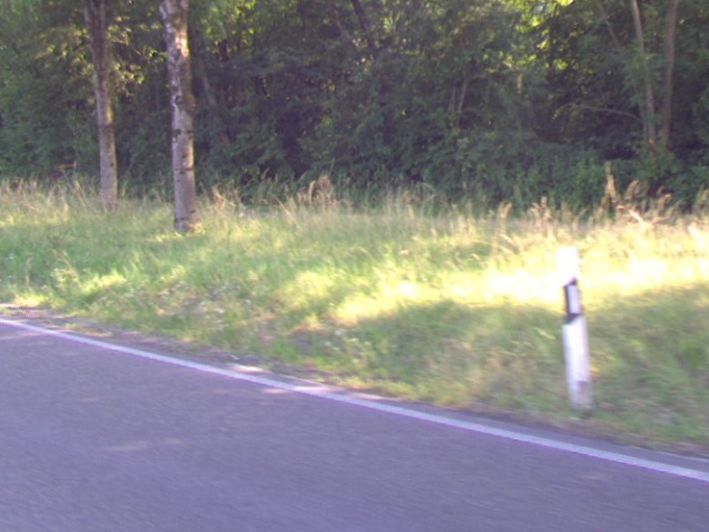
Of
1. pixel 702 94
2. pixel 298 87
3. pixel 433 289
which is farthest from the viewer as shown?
pixel 298 87

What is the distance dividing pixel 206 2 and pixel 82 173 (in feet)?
40.1

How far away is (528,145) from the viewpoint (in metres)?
24.5

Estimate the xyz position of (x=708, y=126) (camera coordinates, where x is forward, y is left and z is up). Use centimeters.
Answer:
(2278, -854, 327)

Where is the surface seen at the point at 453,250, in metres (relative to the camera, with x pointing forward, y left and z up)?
(13.90, -1.44, 0.23)

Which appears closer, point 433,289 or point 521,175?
point 433,289

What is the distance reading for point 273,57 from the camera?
28.1 metres

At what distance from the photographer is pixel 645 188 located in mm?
21872

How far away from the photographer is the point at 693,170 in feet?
82.6

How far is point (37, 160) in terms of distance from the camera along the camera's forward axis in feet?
119

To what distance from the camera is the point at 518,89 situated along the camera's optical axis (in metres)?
25.2

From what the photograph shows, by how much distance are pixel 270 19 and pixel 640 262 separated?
2077 centimetres

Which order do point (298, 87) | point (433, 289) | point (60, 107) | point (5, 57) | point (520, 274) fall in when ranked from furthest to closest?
point (5, 57)
point (60, 107)
point (298, 87)
point (520, 274)
point (433, 289)

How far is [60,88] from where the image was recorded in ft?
118

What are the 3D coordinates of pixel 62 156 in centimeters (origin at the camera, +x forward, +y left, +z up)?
(3674, 1118, 408)

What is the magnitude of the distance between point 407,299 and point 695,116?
1545cm

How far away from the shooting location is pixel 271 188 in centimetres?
2676

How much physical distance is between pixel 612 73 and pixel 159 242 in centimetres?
1622

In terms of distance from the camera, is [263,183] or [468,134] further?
[263,183]

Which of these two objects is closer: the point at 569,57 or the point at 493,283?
the point at 493,283

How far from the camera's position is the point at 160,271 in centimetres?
1230

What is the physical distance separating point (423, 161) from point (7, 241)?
40.3 feet

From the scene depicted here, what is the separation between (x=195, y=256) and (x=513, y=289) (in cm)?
499
